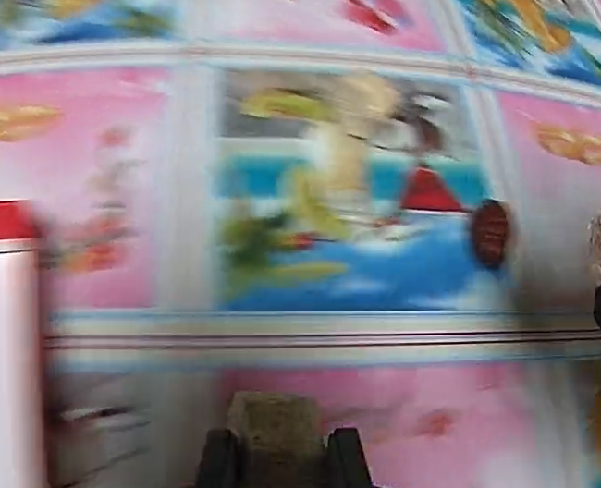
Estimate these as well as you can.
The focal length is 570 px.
Which is further off, pixel x=274, y=369 or the small chunk @ x=275, y=448?
=> pixel x=274, y=369
I want to know how far the patterned cloth @ x=137, y=160 is from the camera. (Unit: meters) No need to be exact.
=> 0.23
farther from camera: pixel x=189, y=473 or pixel x=228, y=58?
=> pixel x=228, y=58
What's the z-distance of pixel x=313, y=194 from the camera (meters)? No need to be exact.
=> 0.24
Please tell me the depth of pixel x=88, y=407 as seen from the camera. (Unit: meters) No need to be exact.
=> 0.18
Please tell me the depth of pixel x=111, y=9 as seen from the camera. (Unit: meters) No need to be exact.
=> 0.28
